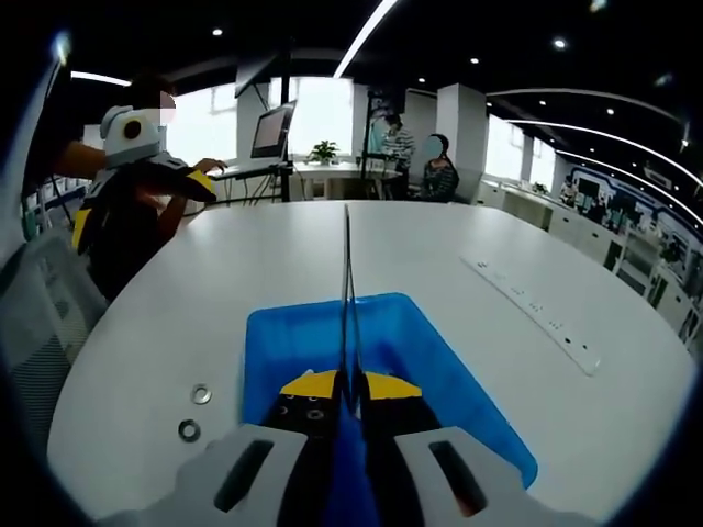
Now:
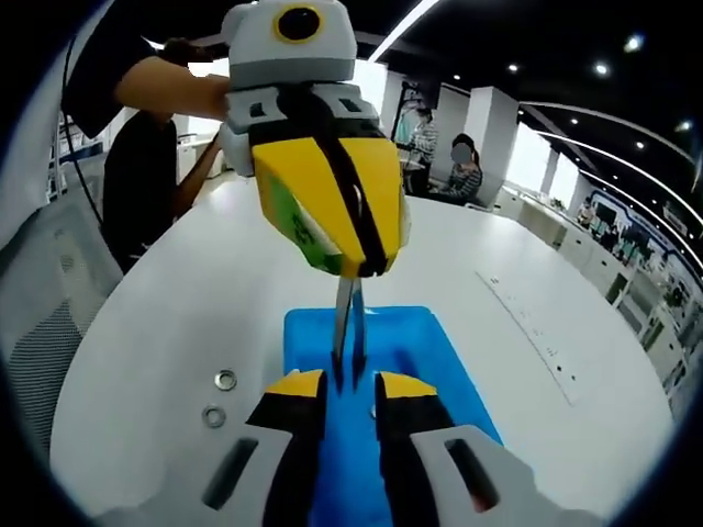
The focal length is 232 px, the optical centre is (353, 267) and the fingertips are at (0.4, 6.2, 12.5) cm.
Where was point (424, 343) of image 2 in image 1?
[404, 332]
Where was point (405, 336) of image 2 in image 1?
[385, 327]
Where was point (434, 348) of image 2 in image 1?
[416, 337]
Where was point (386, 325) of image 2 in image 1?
[365, 317]
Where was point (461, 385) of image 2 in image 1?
[453, 372]
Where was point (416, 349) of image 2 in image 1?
[397, 341]
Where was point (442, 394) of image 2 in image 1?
[428, 391]
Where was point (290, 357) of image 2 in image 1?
[255, 360]
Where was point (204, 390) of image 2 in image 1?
[181, 405]
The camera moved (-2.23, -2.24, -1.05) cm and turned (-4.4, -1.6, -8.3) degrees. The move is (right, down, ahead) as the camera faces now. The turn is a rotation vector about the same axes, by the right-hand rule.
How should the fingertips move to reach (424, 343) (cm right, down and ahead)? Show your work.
In image 1: (404, 332)
Lens distortion: too large to triangulate
Depth ≈ 18.9 cm
Right of the camera ≈ 6.2 cm
Down from the camera ≈ 6.6 cm
From the fingertips = (right, down, depth) − fingertips = (6.2, 6.6, 18.9) − (0.4, 6.2, 12.5) = (5.8, 0.4, 6.4) cm
If I closed now, would that point be between the fingertips? no
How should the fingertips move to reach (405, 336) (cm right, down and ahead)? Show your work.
In image 1: (385, 327)
Lens distortion: too large to triangulate
Depth ≈ 20.3 cm
Right of the camera ≈ 4.8 cm
Down from the camera ≈ 6.3 cm
From the fingertips = (right, down, depth) − fingertips = (4.8, 6.3, 20.3) − (0.4, 6.2, 12.5) = (4.4, 0.1, 7.8) cm
If I closed now, would that point be between the fingertips? no
